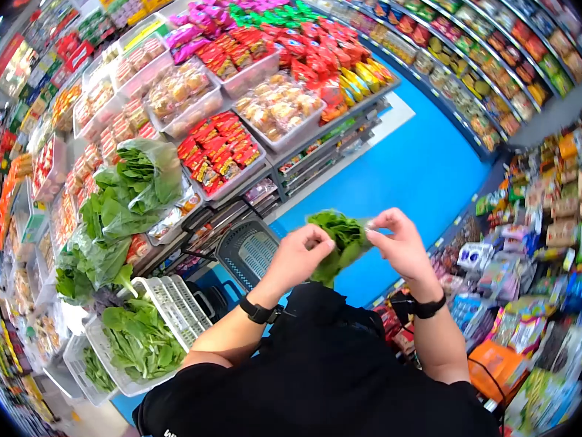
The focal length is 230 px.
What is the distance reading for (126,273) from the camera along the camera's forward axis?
0.738 meters

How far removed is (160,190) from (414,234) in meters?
0.734

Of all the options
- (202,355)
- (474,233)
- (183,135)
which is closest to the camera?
(202,355)

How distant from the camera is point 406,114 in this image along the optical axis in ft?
5.779

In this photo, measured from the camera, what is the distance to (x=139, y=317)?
0.732 m

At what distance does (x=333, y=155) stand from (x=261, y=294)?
125.6 cm

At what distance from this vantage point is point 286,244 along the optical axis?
40.7 centimetres

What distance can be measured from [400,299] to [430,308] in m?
0.062

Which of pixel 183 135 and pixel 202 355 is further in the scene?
pixel 183 135

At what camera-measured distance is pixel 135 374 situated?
72.1 cm

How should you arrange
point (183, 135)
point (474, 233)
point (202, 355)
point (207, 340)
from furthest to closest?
point (474, 233)
point (183, 135)
point (207, 340)
point (202, 355)

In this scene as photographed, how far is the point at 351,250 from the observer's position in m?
0.460

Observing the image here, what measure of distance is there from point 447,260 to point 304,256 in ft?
4.634

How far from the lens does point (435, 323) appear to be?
0.320 m

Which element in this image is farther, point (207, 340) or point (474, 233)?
point (474, 233)

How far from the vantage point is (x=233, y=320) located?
0.391 m

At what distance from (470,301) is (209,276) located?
5.842 ft

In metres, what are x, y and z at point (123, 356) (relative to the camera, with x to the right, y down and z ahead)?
(-0.808, 0.678, 0.721)

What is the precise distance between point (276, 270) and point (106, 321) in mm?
889

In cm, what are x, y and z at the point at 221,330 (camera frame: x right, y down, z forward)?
(-13.4, 21.9, 38.9)

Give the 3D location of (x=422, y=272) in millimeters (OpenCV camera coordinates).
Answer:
(220, 92, 328)

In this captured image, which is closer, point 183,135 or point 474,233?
point 183,135

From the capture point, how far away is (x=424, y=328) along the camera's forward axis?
0.331 metres
